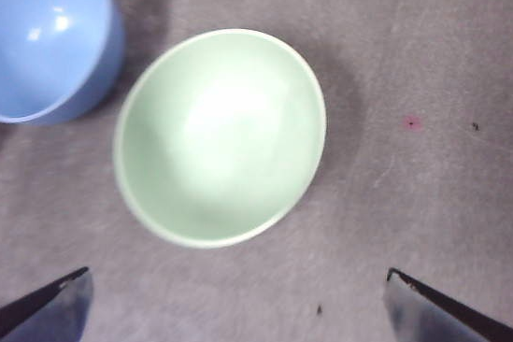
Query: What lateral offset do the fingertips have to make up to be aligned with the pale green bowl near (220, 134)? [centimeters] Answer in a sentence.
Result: In the left-right direction, the pale green bowl near (220, 134) is displaced from the claw by 1.5 cm to the left.
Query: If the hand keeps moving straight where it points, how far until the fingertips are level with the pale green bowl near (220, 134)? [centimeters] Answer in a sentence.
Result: Along the gripper's pointing direction, the pale green bowl near (220, 134) lies ahead of the fingertips by 18.7 cm.
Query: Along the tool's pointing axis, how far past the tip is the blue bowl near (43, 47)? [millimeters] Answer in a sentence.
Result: Looking down the gripper's axis, the fingertips are behind the blue bowl near (43, 47) by 279 mm.
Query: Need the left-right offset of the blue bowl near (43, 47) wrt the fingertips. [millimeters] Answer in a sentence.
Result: Seen from the wrist camera, the blue bowl near (43, 47) is offset from the fingertips by 172 mm to the left.
